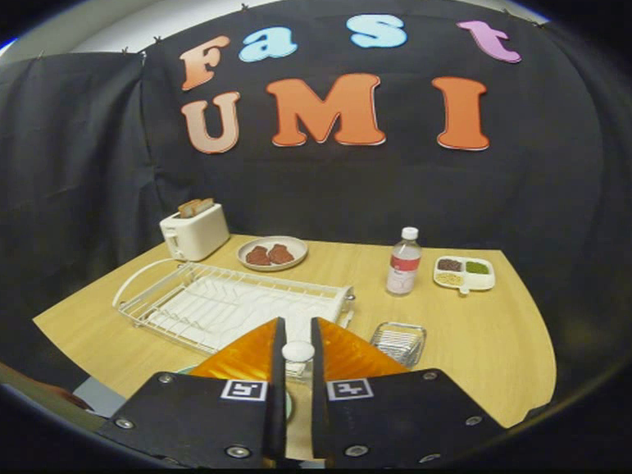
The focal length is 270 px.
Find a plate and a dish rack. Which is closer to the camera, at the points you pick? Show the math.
Plate: at (295, 245), depth ~ 80.2 cm
Dish rack: at (207, 303), depth ~ 57.5 cm
Depths: 57.5 < 80.2
Answer: dish rack
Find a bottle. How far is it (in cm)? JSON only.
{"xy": [404, 262], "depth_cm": 49.2}
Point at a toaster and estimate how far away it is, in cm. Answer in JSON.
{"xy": [193, 235], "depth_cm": 73.9}
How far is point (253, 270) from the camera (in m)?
0.71
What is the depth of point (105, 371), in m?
0.36
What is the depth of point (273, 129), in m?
0.80
